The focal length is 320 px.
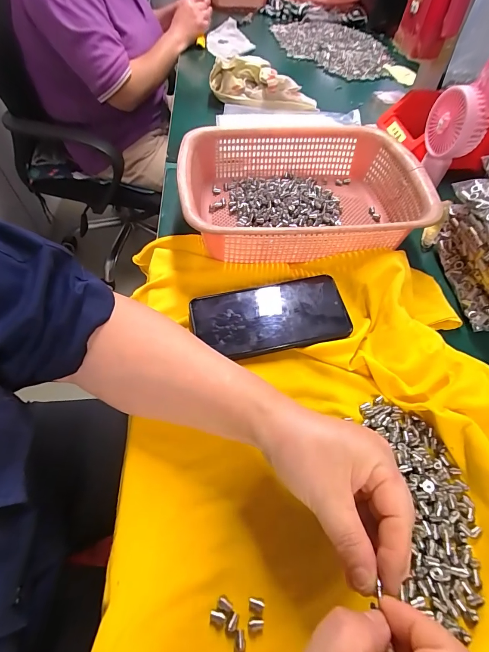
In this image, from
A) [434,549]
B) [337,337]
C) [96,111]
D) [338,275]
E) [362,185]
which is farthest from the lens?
[96,111]

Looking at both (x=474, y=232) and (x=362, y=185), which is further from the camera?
(x=362, y=185)

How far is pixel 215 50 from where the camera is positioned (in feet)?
2.98

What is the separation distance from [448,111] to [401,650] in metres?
0.51

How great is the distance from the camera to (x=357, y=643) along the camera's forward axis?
145 millimetres

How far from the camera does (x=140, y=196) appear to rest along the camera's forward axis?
102.0 cm

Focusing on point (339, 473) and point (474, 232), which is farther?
point (474, 232)

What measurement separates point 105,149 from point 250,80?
425 mm

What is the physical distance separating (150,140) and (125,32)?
0.813 feet

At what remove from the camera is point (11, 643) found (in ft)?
0.66

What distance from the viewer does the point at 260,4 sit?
3.566 ft

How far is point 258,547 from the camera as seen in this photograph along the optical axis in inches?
9.54

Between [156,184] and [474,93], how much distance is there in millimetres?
822

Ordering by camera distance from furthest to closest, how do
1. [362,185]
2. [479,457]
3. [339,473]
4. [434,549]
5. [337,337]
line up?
[362,185] → [337,337] → [479,457] → [434,549] → [339,473]

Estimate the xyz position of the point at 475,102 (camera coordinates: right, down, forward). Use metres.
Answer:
(0.261, -0.252, 0.365)

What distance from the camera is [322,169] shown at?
496 millimetres

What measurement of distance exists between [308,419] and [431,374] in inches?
6.37

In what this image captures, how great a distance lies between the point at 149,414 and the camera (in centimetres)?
26.7

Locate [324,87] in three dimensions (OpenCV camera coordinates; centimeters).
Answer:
(19.2, -57.2, 77.8)

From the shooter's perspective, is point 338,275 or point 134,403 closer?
point 134,403

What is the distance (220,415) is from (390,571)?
13.1 cm

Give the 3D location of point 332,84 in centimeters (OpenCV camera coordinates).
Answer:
(21.1, -57.7, 77.5)

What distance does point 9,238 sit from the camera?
23.3cm
